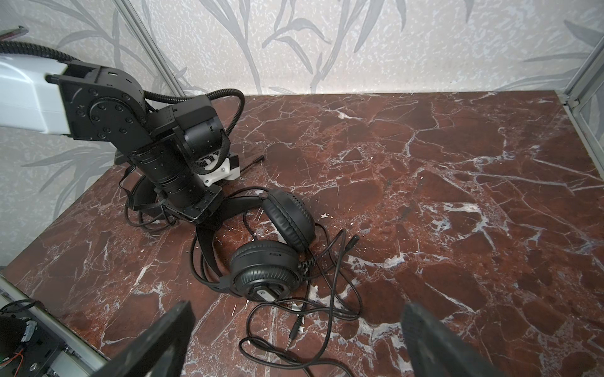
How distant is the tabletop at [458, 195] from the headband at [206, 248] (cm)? ~44.6 cm
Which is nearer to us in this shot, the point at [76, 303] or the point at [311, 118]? Closer: the point at [76, 303]
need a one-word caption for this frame Headphones
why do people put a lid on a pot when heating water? The lid traps heat and steam, so the water boils faster.
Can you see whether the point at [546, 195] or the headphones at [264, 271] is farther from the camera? That's the point at [546, 195].
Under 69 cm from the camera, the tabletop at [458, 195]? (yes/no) Yes.
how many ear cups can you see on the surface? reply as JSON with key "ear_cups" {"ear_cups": 2}
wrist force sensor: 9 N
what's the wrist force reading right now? 9 N
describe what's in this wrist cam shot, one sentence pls A black robot arm reaches in from the left over a reddish-brown marble-patterned surface where black headphones lie with their tangled cable, with a pale leaf-patterned wall behind.
